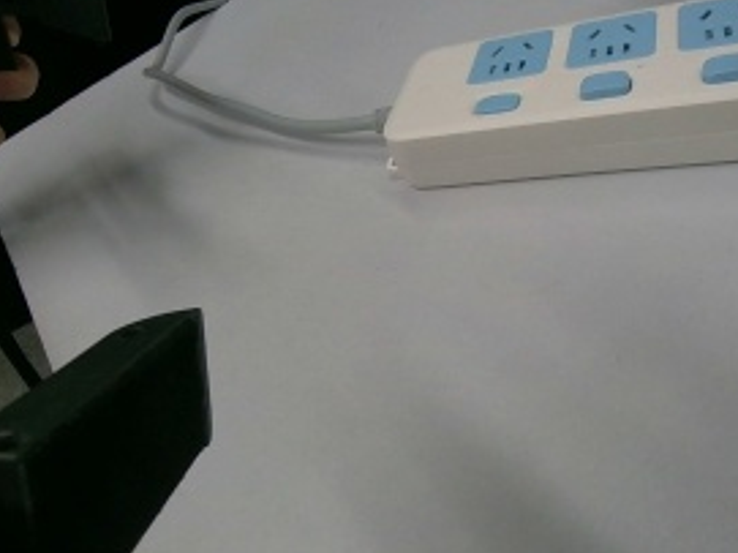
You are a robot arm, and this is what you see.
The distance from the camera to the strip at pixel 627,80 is 199 millimeters.
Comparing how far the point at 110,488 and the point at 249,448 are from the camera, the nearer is the point at 110,488.
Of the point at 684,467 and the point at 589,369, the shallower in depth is the point at 684,467.
